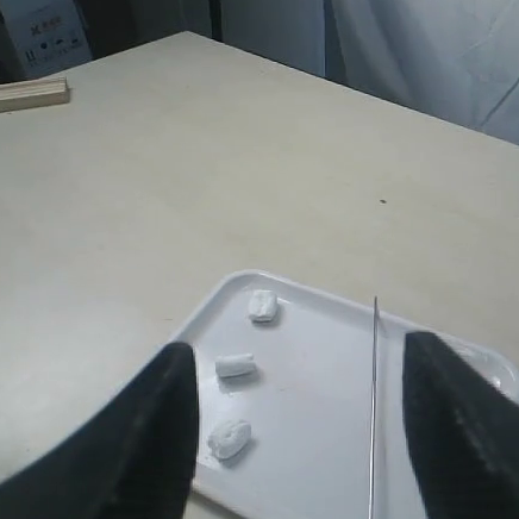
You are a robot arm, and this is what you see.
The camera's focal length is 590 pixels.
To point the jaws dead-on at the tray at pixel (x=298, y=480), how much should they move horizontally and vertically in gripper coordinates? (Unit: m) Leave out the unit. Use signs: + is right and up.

(0.003, -0.216)

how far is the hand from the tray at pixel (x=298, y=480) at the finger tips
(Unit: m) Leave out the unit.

0.294

